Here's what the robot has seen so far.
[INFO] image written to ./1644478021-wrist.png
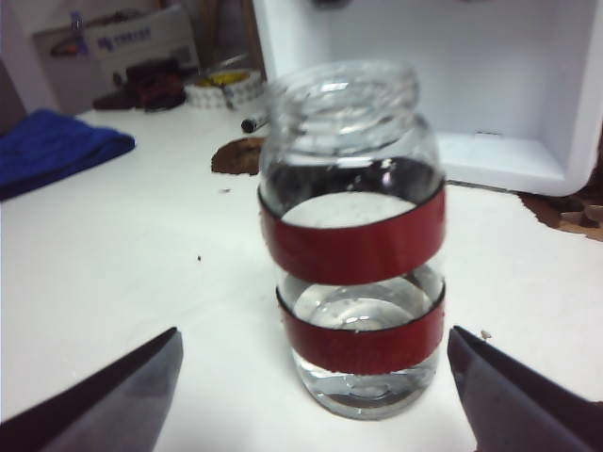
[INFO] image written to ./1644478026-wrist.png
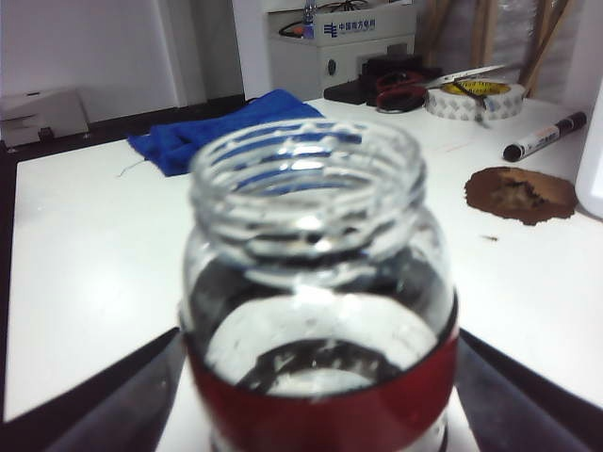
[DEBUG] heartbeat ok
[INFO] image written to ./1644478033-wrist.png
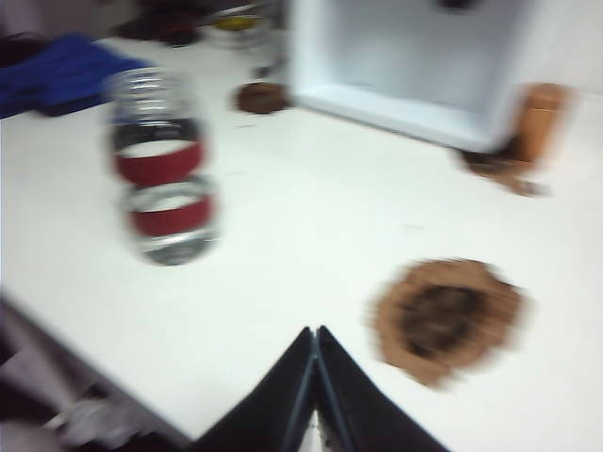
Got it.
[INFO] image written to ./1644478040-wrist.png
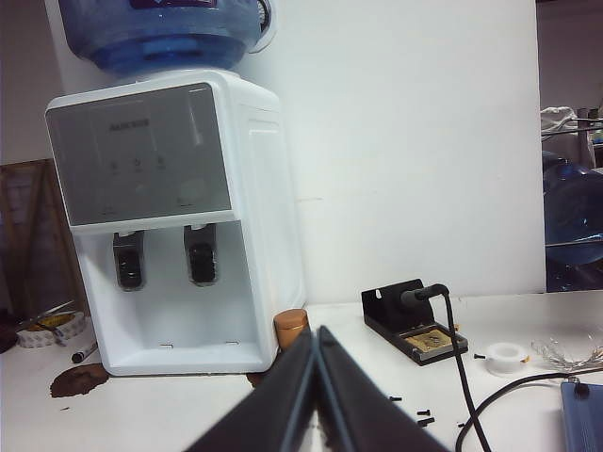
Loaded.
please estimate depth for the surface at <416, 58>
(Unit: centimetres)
68.9
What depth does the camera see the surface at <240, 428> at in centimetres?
6.6
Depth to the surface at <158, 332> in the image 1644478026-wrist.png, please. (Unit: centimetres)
23.5
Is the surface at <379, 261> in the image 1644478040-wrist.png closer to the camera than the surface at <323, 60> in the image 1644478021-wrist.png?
no
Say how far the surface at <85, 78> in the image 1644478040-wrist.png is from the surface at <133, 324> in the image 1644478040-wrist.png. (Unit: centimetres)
43.2
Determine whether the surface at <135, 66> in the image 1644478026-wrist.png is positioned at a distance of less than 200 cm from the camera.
no
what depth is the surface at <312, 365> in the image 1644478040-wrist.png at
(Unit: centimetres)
8.3
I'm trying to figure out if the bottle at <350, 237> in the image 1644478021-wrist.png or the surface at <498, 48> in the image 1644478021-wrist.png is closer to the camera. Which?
bottle at <350, 237> in the image 1644478021-wrist.png
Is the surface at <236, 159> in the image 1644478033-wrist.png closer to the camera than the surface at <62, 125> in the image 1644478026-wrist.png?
yes
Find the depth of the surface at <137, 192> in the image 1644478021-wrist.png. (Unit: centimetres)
39.5
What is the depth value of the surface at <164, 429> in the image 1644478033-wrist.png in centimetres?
22.8
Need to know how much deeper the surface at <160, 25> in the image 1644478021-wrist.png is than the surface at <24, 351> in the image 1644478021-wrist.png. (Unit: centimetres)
169.5
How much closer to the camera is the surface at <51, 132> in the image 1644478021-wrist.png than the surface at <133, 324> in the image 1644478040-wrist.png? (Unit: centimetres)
10.7
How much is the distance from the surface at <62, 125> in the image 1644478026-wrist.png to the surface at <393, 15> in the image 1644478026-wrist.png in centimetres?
225.4
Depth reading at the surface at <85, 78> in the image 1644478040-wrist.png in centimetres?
74.3
